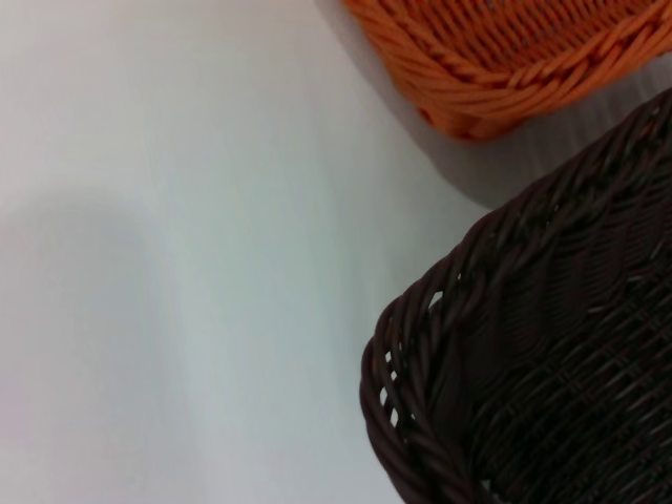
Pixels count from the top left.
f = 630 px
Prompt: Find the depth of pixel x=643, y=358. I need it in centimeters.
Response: 25.7 cm.

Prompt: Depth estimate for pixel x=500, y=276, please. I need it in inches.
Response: 7.4 in.

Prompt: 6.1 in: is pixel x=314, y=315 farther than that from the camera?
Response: Yes.

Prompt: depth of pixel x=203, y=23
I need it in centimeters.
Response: 29.7 cm.

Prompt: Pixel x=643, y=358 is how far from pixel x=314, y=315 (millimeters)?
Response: 133 mm.

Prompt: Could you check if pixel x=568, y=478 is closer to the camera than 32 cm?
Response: Yes.

